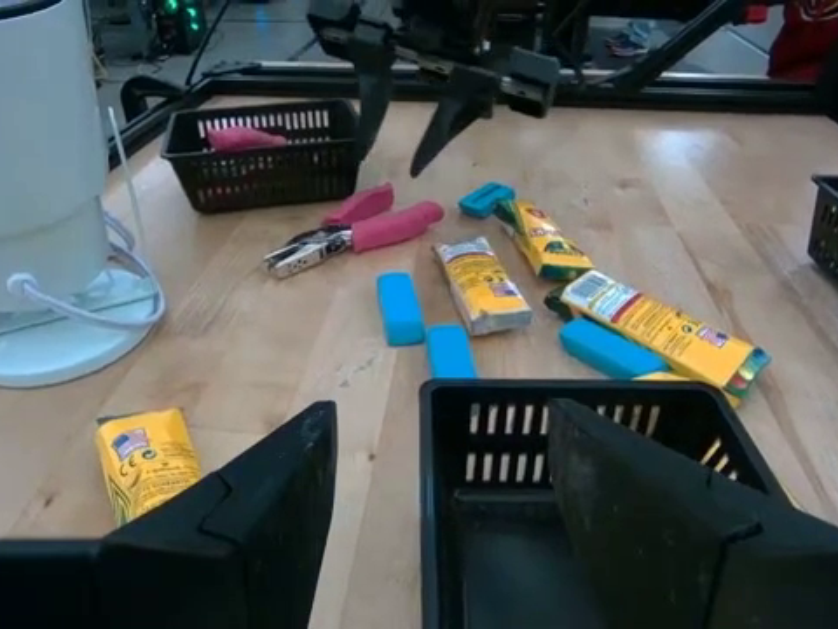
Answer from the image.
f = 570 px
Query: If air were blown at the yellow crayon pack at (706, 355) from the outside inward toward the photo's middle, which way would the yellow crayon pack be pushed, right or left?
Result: Left
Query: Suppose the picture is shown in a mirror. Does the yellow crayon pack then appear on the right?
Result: No
